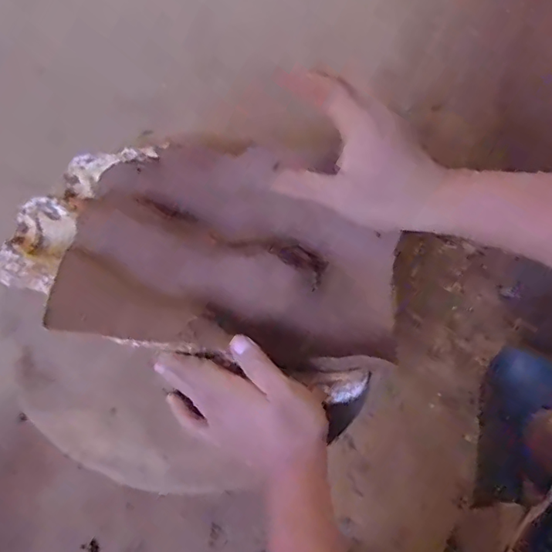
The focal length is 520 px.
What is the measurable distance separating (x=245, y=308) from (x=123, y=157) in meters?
0.198

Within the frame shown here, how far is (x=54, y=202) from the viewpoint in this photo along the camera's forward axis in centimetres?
50.4

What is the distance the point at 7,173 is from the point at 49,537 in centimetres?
63.2

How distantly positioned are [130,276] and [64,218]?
0.279ft

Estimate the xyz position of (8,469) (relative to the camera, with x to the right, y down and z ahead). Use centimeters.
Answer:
(-37.1, 26.8, 70.7)

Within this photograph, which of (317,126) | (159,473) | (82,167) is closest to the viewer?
(159,473)

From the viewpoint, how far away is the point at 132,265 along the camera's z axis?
1.602 feet

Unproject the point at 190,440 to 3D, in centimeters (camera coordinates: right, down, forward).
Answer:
(-7.6, 14.7, 45.7)

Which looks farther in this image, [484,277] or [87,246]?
[484,277]

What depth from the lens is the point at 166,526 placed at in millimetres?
698

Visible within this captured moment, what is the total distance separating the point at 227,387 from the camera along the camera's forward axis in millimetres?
426

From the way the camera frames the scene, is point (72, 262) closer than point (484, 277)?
Yes

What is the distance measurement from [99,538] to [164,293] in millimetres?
401

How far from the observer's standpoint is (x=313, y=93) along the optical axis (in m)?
1.442

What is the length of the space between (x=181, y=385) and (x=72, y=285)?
13.2 centimetres

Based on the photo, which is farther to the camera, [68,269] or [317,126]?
[317,126]

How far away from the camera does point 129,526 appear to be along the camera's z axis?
2.256ft

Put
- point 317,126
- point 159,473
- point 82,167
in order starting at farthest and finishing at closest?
1. point 317,126
2. point 82,167
3. point 159,473

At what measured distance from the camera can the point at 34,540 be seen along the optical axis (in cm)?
66.2

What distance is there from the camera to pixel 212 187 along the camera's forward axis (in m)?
0.520

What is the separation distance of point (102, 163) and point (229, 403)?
280 millimetres

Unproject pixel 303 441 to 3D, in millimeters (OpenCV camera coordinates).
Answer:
(20, 126, 386)

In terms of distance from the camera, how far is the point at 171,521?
0.702 metres
